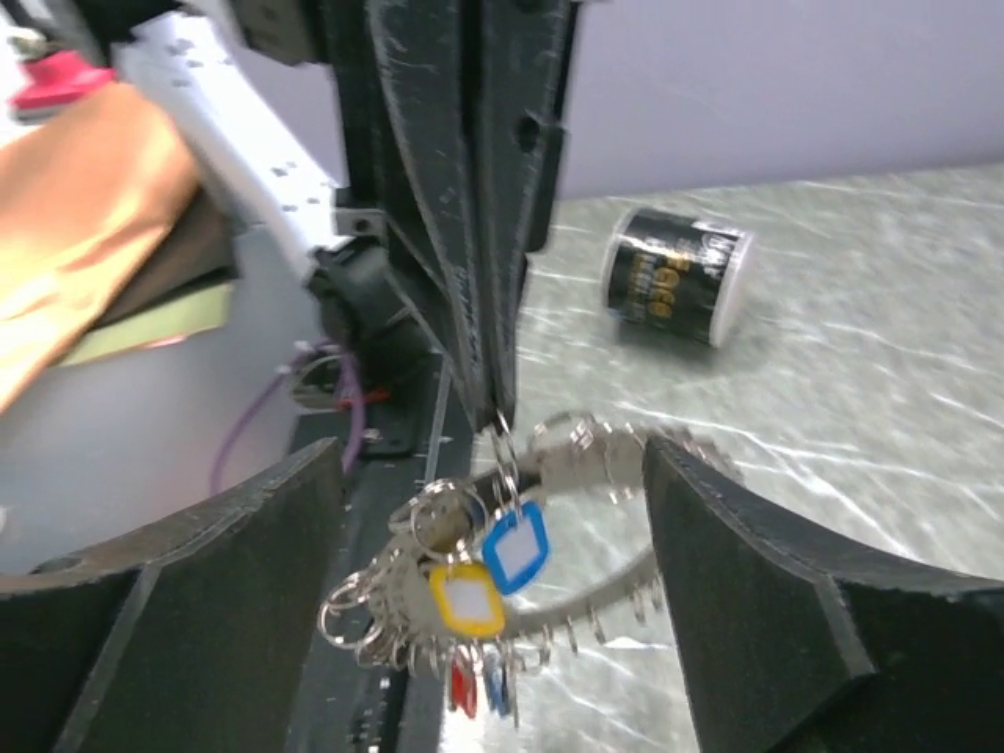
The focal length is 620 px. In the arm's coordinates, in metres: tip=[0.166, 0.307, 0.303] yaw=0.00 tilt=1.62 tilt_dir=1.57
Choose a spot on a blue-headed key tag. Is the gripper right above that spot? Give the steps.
Blue-headed key tag: at (518, 548)
Where the gripper would land: (512, 528)
Offset right in the image ≈ 0.000 m
Offset up in the image ≈ -0.002 m
Image right, in the arm's axes = (cos(yaw), sin(yaw)) = (cos(0.00), sin(0.00)) = (1.000, 0.000)
Image up, in the arm's axes = (-sin(yaw), cos(yaw)) = (0.000, 1.000)
Move = offset right × image right + offset up × image up = 0.000 × (1.000, 0.000) + (-0.002) × (0.000, 1.000) = (0.000, -0.002) m
Goal = tip + move = (0.166, 0.307) + (0.000, -0.002) = (0.166, 0.305) m
Distance to move = √(0.000² + (-0.002)²) = 0.002 m
Lined up (within 0.02 m)? 0.002 < 0.02, so yes
